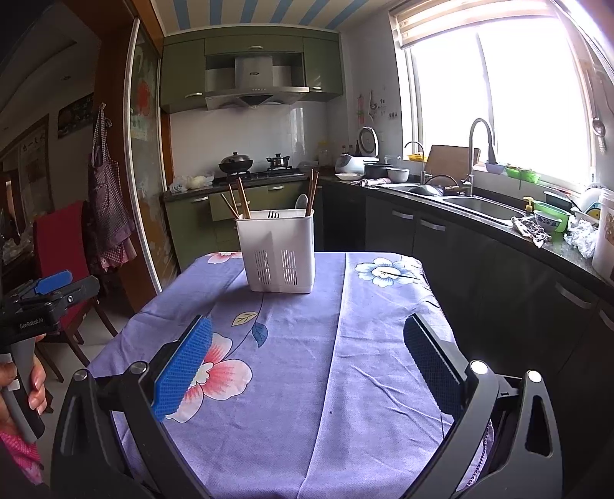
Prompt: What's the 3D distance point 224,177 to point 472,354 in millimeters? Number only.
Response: 2381

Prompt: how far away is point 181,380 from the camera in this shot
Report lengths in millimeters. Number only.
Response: 76

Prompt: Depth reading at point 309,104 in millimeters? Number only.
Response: 2281

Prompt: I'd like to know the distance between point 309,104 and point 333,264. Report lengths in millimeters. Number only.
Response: 2400

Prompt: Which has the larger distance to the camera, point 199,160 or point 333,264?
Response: point 199,160

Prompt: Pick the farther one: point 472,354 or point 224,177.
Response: point 224,177

